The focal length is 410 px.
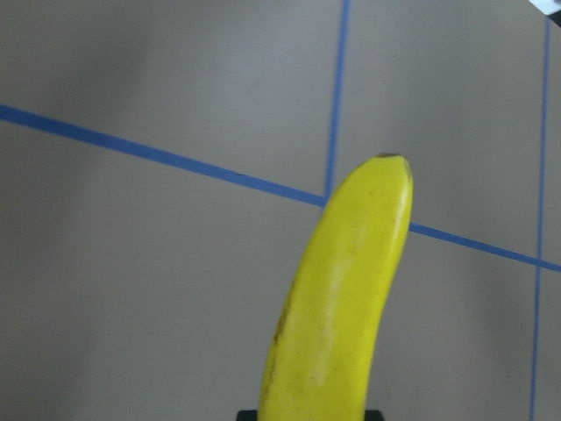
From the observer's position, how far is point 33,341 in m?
0.266

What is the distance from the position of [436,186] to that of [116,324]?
14.75 inches

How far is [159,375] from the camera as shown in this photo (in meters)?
0.306

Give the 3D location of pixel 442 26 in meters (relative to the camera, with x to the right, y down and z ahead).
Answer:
(0.202, -0.231, 0.506)

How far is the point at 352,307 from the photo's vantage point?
139mm

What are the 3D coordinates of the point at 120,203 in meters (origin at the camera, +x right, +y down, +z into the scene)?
(-0.117, -0.007, 0.298)

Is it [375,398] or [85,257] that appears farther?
[375,398]

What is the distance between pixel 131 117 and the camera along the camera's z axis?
305 mm

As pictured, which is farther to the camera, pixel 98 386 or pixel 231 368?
pixel 231 368

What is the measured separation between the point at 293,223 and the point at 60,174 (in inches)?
7.57

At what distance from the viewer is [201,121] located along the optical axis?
1.097 feet

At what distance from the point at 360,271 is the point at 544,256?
23.26 inches

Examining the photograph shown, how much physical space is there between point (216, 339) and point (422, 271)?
0.831ft

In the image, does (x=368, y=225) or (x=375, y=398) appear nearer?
(x=368, y=225)

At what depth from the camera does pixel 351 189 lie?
16.3cm

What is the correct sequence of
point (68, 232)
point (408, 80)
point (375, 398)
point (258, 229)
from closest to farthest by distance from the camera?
point (68, 232) < point (258, 229) < point (375, 398) < point (408, 80)

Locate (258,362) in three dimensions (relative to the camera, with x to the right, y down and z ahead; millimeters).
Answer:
(-19, 129, 349)

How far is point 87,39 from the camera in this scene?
0.292 m

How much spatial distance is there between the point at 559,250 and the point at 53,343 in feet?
2.251

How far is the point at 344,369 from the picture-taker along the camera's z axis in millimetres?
133

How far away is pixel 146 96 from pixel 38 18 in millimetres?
84

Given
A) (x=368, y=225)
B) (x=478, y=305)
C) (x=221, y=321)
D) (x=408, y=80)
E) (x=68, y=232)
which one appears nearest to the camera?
(x=368, y=225)

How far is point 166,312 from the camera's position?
0.311 m
